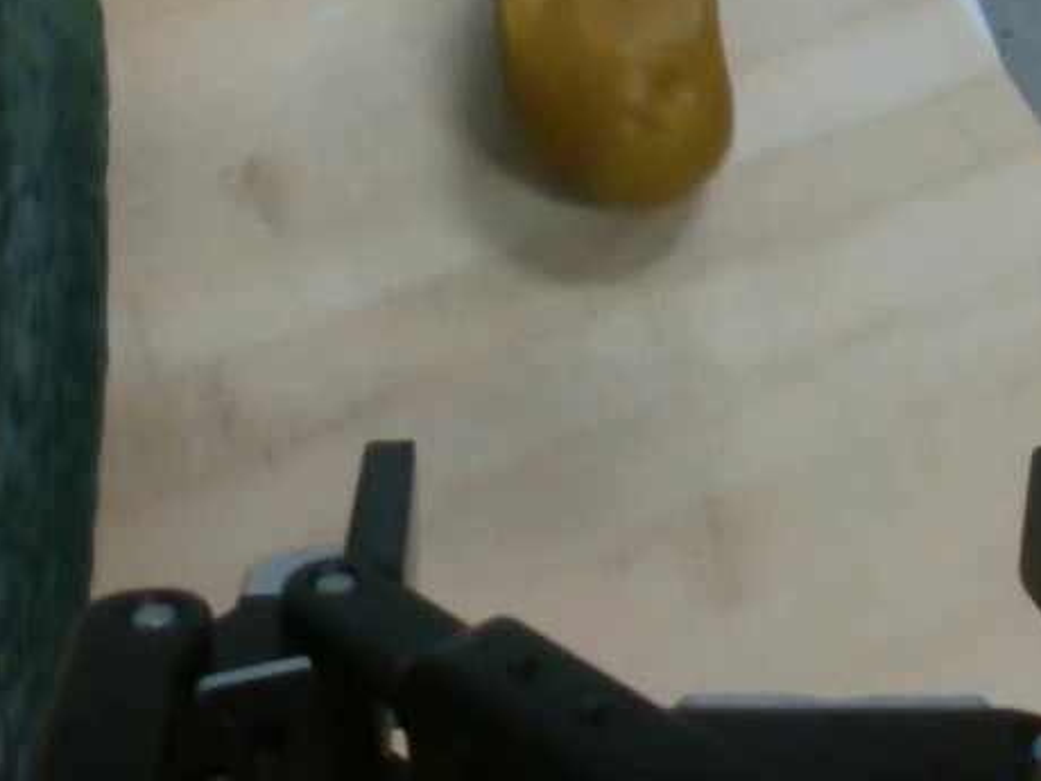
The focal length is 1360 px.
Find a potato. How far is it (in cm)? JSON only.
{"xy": [614, 21], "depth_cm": 30.8}
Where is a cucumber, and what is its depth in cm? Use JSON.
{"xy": [12, 349], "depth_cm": 28.4}
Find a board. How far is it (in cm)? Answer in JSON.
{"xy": [444, 284], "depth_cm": 33.1}
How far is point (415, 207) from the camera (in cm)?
34.1
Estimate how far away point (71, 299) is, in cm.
29.5
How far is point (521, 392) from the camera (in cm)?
31.8
